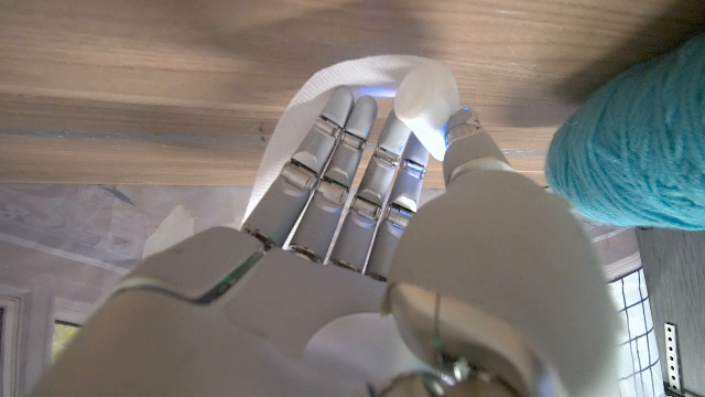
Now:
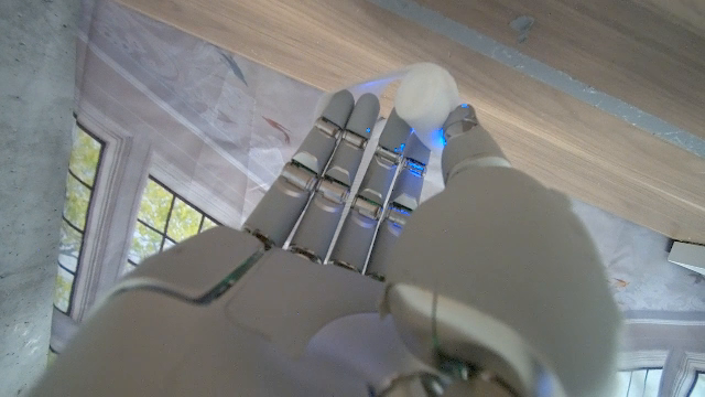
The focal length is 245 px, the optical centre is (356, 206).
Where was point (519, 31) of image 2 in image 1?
[259, 132]
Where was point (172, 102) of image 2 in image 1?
[65, 245]
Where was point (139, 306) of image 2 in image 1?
on the gripper
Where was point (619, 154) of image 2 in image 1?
hidden
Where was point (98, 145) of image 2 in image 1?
out of view
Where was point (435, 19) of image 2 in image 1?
[211, 138]
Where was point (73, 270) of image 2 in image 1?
out of view
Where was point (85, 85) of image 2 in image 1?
out of view
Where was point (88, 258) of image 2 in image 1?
out of view
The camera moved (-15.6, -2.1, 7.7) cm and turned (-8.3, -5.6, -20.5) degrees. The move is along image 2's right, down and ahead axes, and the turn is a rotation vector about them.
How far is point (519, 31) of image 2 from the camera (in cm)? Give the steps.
Same point in image 1: (259, 132)
Lens distortion: small, but non-square pixels can throw off triangulation
Estimated depth ≈ 17.5 cm
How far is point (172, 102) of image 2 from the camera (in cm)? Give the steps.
Same point in image 1: (65, 245)
Lens distortion: small, but non-square pixels can throw off triangulation
Estimated depth ≈ 41.2 cm
